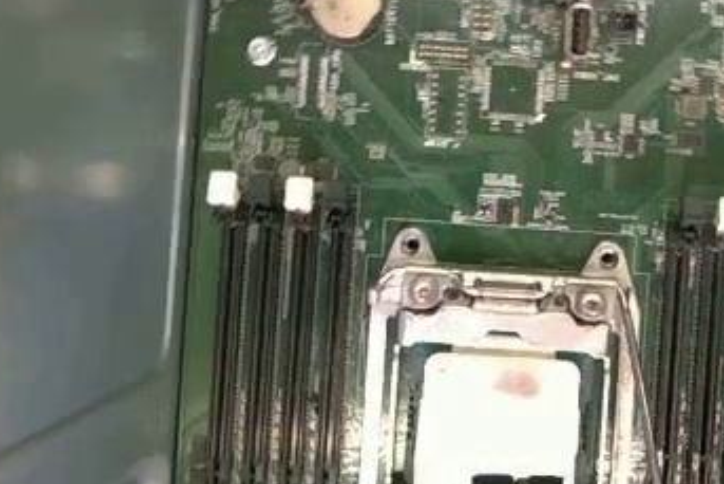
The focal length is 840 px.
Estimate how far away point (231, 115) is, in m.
0.238
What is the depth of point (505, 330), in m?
0.229
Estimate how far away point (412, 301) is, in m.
0.231
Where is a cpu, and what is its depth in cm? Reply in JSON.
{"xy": [492, 419], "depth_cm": 22.7}
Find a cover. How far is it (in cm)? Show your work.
Location: (488, 288)
Edge pixels: (364, 402), (651, 413)
Apparent size = sqrt((651 - 364)**2 + (413 - 402)**2) = 287 px
Real size ~ 8.0 cm
Distance from the camera = focal length * real size / apparent size = 840 * 8.0 / 287 = 23.4 cm
